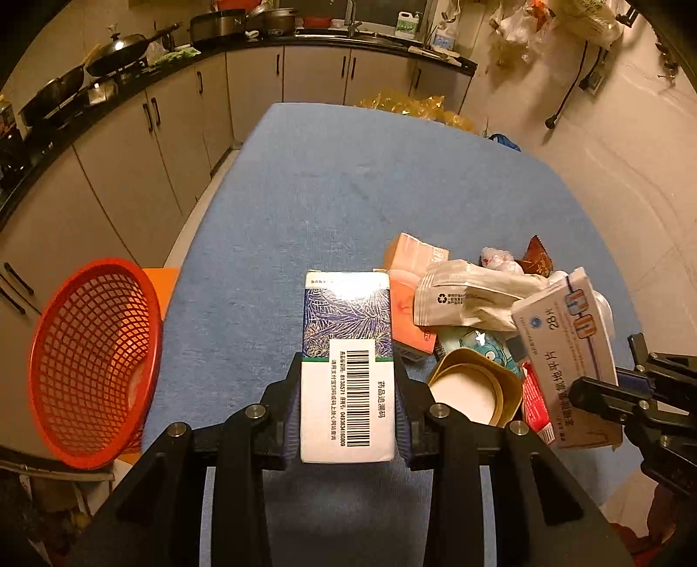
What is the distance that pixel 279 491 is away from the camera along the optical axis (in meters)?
0.132

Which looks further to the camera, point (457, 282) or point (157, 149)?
point (157, 149)

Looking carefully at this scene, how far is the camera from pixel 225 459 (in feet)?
0.183

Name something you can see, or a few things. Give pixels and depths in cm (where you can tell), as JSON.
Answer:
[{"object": "long dark kitchen counter", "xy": [131, 83]}, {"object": "flat orange box", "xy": [410, 305], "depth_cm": 19.2}, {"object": "red mesh basket", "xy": [94, 362]}, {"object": "gold round lid", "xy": [475, 388], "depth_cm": 16.4}, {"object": "blue table", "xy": [340, 183], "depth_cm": 30.0}]

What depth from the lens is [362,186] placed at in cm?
30.3

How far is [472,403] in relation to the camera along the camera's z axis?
16.0 centimetres

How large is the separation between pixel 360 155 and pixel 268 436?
1.185ft

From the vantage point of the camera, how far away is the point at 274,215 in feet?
0.845

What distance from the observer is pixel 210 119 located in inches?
44.80

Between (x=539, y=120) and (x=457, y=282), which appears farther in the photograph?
(x=539, y=120)

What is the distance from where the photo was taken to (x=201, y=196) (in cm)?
129.1

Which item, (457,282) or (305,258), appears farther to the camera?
(305,258)

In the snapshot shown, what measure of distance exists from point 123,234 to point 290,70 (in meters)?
1.244

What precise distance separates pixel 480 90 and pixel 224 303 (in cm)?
160.9

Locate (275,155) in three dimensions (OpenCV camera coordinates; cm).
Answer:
(-9.7, -18.2, 32.1)

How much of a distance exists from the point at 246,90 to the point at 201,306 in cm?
167.8

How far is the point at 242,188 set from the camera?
10.87 inches

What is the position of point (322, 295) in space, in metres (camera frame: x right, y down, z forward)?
(-0.010, 0.002, 0.107)
